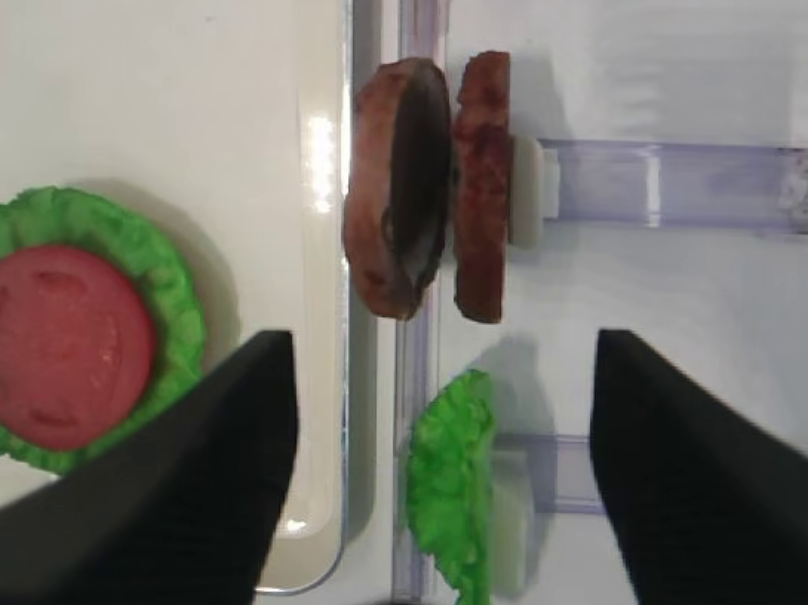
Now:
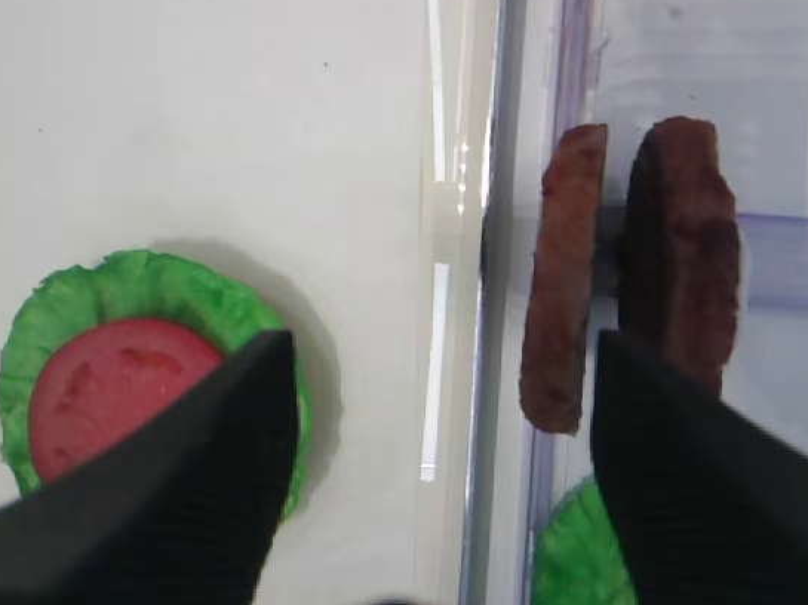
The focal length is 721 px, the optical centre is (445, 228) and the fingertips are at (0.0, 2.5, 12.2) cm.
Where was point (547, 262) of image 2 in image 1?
[357, 166]
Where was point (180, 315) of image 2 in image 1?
[85, 242]
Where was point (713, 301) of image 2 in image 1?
[485, 191]
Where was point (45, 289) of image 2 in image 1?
out of view
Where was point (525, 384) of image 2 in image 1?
[351, 271]
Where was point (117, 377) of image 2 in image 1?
[33, 298]
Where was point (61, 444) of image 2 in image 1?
out of view
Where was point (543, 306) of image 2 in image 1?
[354, 201]
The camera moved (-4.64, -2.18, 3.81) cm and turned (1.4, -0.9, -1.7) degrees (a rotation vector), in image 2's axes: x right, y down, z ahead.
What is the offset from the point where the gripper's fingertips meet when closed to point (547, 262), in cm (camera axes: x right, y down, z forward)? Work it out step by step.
Match in image 1: (357, 166)
Lens distortion: small
With the camera's turn undone = (357, 166) rotated by (-1.4, 0.9, 1.7) degrees = (370, 181)
Parallax in x = 370 - 547 = -177 px
Pixels from centre = 370 - 445 = -75 px
Depth = (focal length * move right - pixels from centre * move ahead) / parallax = (721 * (-4.64) - (-75) * 3.81) / (-177) = (-3345.44 - (-285.75)) / (-177) = -3059.69 / (-177) = 17.3 cm
Right of the camera = (x - centre x) * depth / focal length = (547 - 445) * 17.3 / 721 = 2.4 cm
Down from the camera = (y - centre y) * depth / focal length = (262 - 228) * 17.3 / 721 = 0.8 cm
From the fingertips = (right, down, depth) - fingertips = (2.4, 0.8, 17.3) - (0.0, 2.5, 12.2) = (2.4, -1.7, 5.1) cm
Between the fingers? no
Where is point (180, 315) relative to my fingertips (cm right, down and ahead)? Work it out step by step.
Match in image 1: (85, 242)
Lens distortion: small
With the camera's turn undone = (85, 242) rotated by (-1.4, 0.9, 1.7) degrees = (98, 249)
Parallax in x = 98 - 180 = -82 px
Pixels from centre = 98 - 445 = -347 px
Depth = (focal length * move right - pixels from centre * move ahead) / parallax = (721 * (-4.64) - (-347) * 3.81) / (-82) = (-3345.44 - (-1322.07)) / (-82) = -2023.37 / (-82) = 24.7 cm
Right of the camera = (x - centre x) * depth / focal length = (180 - 445) * 24.7 / 721 = -9.1 cm
Down from the camera = (y - centre y) * depth / focal length = (315 - 228) * 24.7 / 721 = 3.0 cm
From the fingertips = (right, down, depth) - fingertips = (-9.1, 3.0, 24.7) - (0.0, 2.5, 12.2) = (-9.1, 0.5, 12.5) cm
Between the fingers? no
